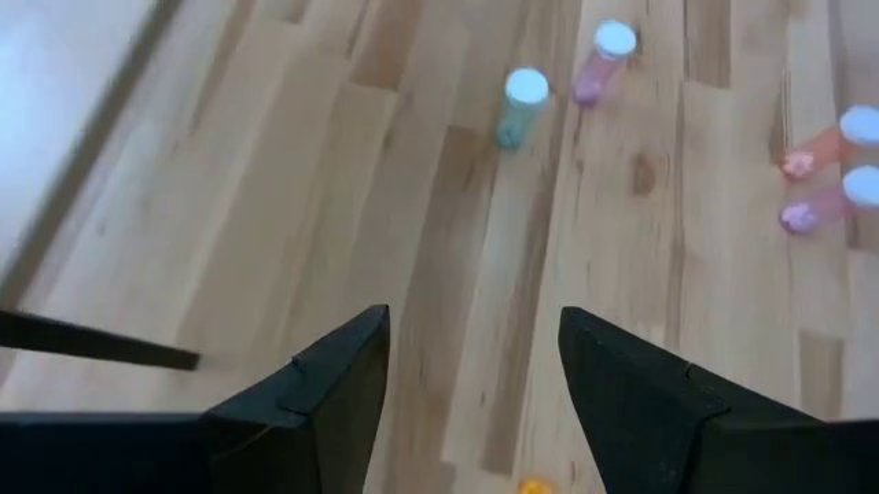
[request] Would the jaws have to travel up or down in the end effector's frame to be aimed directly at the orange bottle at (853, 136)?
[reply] Up.
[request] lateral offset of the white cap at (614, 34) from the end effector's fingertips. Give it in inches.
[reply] Right by 4.0 inches.
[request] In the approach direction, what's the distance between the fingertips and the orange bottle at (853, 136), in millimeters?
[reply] 201 millimeters.
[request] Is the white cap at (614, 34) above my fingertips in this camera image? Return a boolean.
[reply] True.
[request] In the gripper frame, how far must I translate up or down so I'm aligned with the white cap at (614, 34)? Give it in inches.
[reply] Up by 3.5 inches.
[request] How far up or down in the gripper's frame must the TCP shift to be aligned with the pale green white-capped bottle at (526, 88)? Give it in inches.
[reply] Up by 2.2 inches.
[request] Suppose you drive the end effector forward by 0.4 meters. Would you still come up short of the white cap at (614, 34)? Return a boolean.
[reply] False
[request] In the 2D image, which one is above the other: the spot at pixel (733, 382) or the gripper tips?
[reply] The gripper tips.
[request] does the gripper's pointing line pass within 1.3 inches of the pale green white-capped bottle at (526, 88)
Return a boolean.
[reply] False
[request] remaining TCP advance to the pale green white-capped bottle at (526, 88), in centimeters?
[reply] 19.8 centimeters.
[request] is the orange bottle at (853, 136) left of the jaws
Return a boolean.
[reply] False
